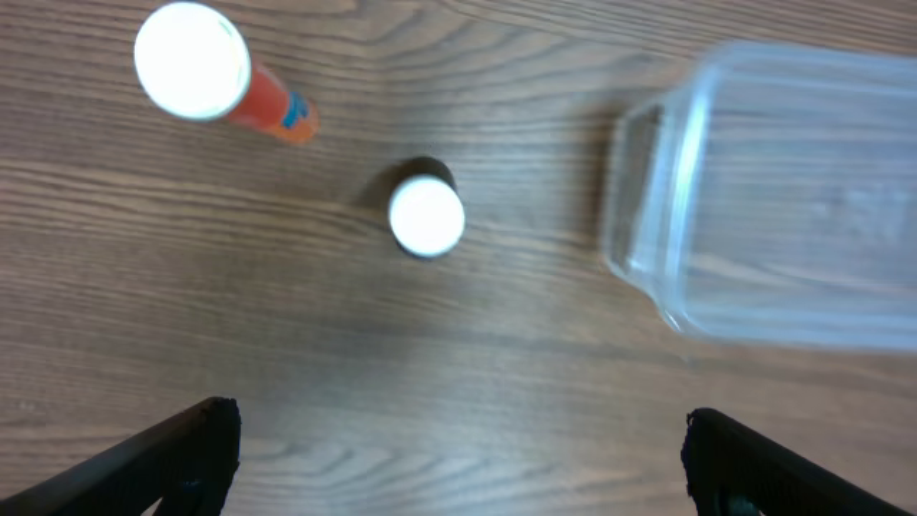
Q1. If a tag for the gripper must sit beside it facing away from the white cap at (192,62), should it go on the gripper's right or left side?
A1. Right.

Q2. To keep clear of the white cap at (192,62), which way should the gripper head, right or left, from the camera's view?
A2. Right.

